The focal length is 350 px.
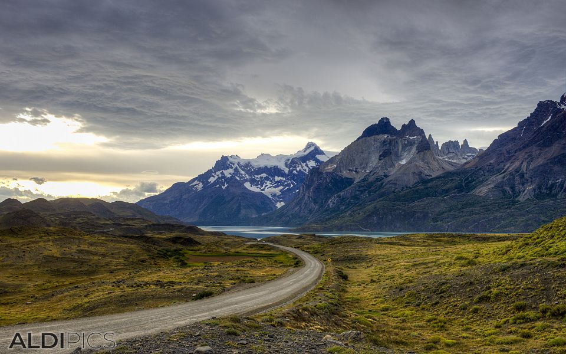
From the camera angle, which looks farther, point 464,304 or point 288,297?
point 288,297

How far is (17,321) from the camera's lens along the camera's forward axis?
1321 inches

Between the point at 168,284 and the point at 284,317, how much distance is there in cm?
3286

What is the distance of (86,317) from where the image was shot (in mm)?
34531

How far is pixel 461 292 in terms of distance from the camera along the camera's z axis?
3969 centimetres

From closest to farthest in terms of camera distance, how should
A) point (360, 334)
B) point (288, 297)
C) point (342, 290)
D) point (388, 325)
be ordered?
point (360, 334), point (388, 325), point (288, 297), point (342, 290)

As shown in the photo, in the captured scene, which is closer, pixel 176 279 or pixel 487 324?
pixel 487 324

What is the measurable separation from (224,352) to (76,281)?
7189cm

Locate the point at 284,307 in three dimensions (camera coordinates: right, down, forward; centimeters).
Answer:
(16, 1428, 3822)

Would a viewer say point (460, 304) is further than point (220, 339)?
Yes

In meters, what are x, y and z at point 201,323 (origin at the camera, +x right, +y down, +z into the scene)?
(-6.22, 11.24, 26.69)

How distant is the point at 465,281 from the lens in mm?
41719

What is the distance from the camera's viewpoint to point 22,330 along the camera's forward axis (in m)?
27.9

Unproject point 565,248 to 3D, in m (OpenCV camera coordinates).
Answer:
(31.37, 7.90, 38.69)

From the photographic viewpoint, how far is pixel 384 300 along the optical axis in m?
47.3

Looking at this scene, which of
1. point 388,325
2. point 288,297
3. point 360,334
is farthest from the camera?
point 288,297

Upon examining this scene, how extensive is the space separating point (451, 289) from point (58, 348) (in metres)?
39.6

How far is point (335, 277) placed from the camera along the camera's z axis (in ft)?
228

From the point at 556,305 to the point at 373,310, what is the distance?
1890cm

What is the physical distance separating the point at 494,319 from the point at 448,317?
14.7 ft

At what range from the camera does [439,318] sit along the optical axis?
35.2 meters

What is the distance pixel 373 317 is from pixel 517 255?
22.9 meters

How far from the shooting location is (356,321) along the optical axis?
34.0 m
